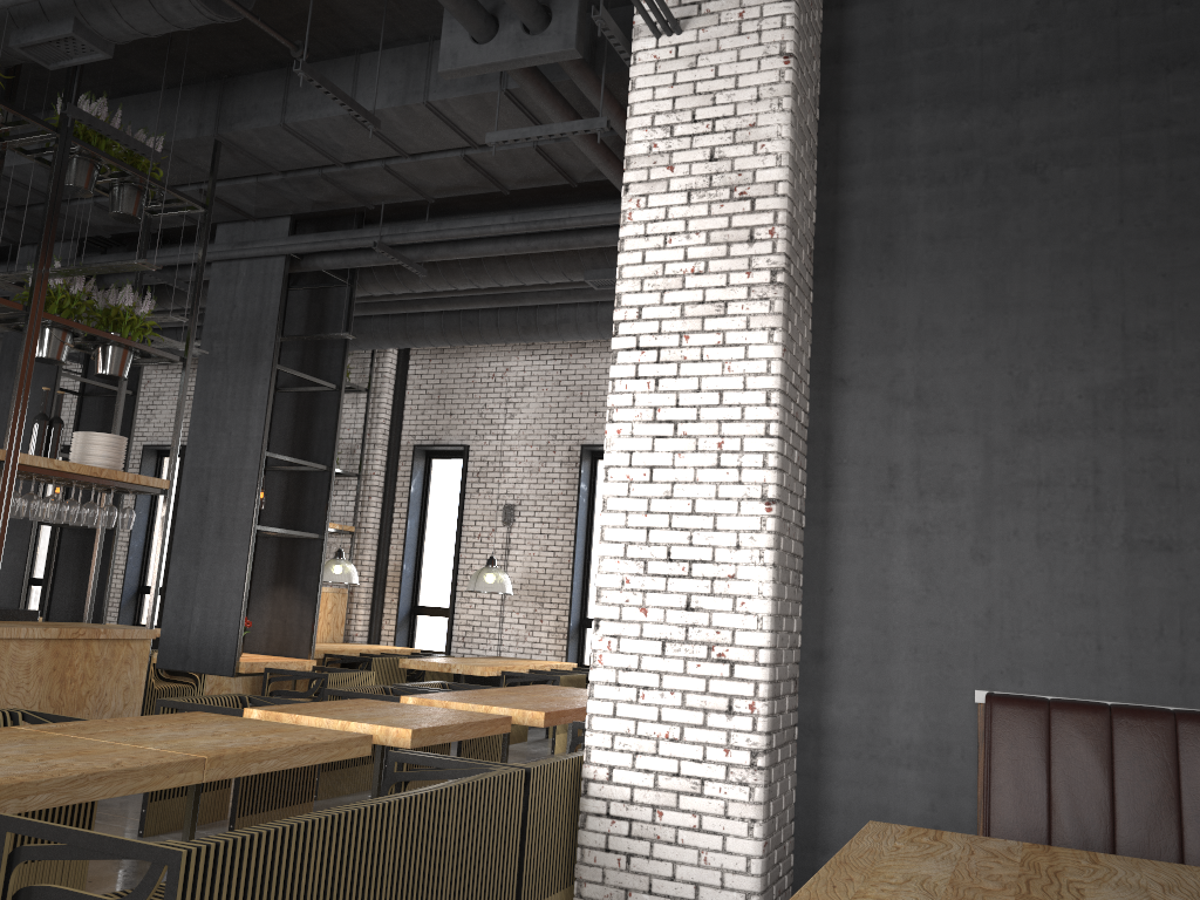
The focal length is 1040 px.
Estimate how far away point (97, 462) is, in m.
6.859
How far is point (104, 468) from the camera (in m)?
6.862
